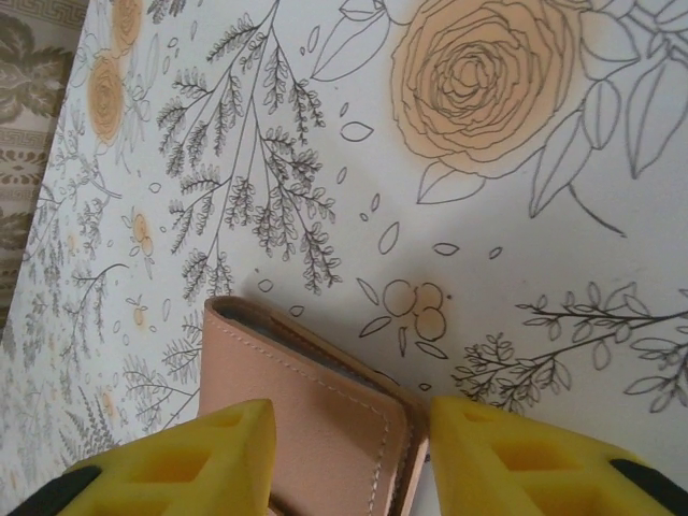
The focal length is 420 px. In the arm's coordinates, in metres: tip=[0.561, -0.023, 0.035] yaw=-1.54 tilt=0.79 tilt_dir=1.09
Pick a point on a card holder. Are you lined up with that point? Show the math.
Card holder: pixel (323, 419)
Where the gripper would land, going straight down: (352, 417)
Gap right in the image ≈ -0.008 m
Gap up in the image ≈ -0.002 m
Image right, in the arm's axes = (cos(yaw), sin(yaw)) = (cos(-1.54), sin(-1.54)) = (0.031, -1.000)
Image up, in the arm's axes = (-sin(yaw), cos(yaw)) = (1.000, 0.031)
Move = gap right × image right + gap up × image up = -0.008 × (0.031, -1.000) + (-0.002) × (1.000, 0.031) = (-0.002, 0.008) m
New position = tip + move = (0.561, -0.023) + (-0.002, 0.008) = (0.559, -0.015) m
Length of the move = √((-0.002)² + 0.008²) = 0.008 m
Lined up (within 0.02 m)? 0.008 < 0.02, so yes
